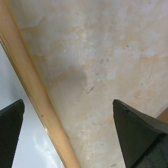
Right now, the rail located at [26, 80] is 2 in from the gripper tips.
